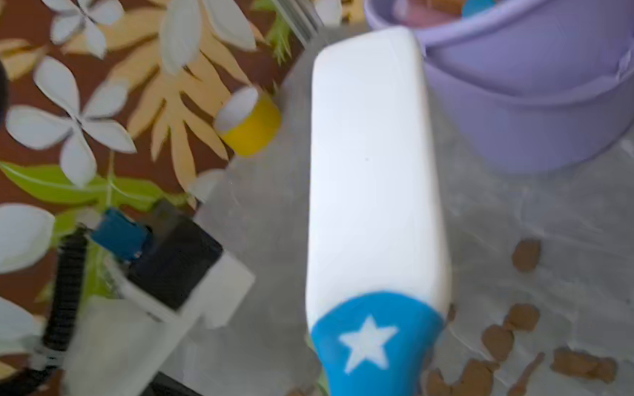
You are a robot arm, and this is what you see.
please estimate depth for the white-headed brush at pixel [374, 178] 12.5 cm.
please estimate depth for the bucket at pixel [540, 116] 35.9 cm.
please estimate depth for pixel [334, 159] 13.1 cm.
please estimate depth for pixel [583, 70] 33.1 cm.
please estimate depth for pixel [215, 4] 79.1 cm.
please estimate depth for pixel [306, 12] 86.8 cm.
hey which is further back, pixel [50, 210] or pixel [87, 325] Pixel [50, 210].
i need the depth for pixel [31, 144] 64.1 cm.
